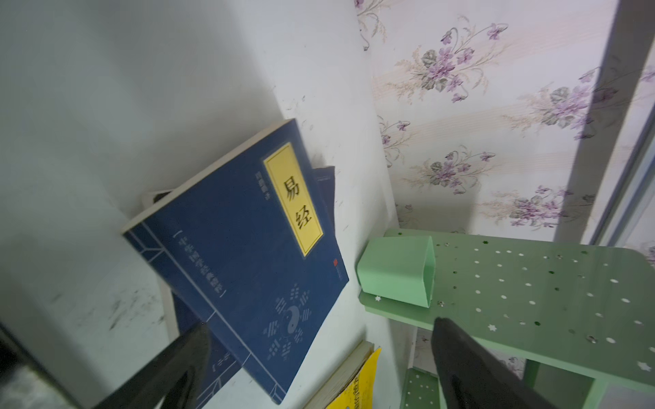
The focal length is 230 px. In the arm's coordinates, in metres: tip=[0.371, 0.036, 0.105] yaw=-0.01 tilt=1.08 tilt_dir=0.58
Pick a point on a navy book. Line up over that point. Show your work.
Navy book: pixel (235, 237)
Where the gripper would land: (208, 297)
Offset right in the picture: about 0.016 m
Offset up in the picture: about 0.032 m
Picture right, in the arm's axes = (cos(yaw), sin(yaw)) = (cos(-0.01), sin(-0.01)) = (1.000, -0.010)
Picture up, in the arm's axes = (-sin(yaw), cos(yaw)) = (0.010, 1.000)
Move = offset right * picture right + offset up * picture up = 0.016 * (1.000, -0.010) + 0.032 * (0.010, 1.000) = (0.016, 0.032) m
Target = tip + move = (0.371, 0.036) + (0.016, 0.032) = (0.387, 0.068) m
Length of the move = sqrt(0.016^2 + 0.032^2) = 0.036 m
Lined up already (within 0.02 m)? 0.036 >= 0.02, so no
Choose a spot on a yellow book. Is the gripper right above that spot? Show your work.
Yellow book: pixel (353, 396)
Where the gripper would land: (208, 297)
Offset right in the picture: about 0.227 m
Offset up in the picture: about -0.196 m
Picture right, in the arm's axes = (cos(yaw), sin(yaw)) = (cos(-0.01), sin(-0.01)) = (1.000, -0.010)
Picture up, in the arm's axes = (-sin(yaw), cos(yaw)) = (0.010, 1.000)
Move = offset right * picture right + offset up * picture up = 0.227 * (1.000, -0.010) + (-0.196) * (0.010, 1.000) = (0.225, -0.198) m
Target = tip + move = (0.371, 0.036) + (0.225, -0.198) = (0.596, -0.162) m
Length of the move = sqrt(0.225^2 + (-0.198)^2) = 0.300 m
Lined up (within 0.02 m)? 0.300 >= 0.02, so no
